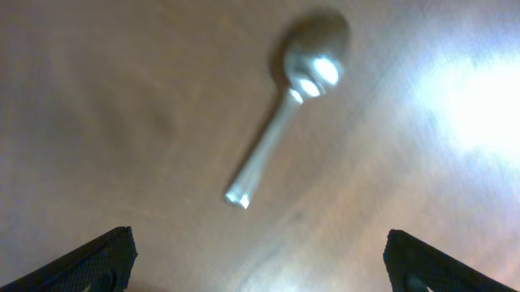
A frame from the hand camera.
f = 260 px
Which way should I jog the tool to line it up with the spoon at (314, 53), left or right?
right
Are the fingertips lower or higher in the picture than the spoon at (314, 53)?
lower
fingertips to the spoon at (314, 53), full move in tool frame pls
4.4 cm to the right; 5.1 cm up; 14.5 cm forward
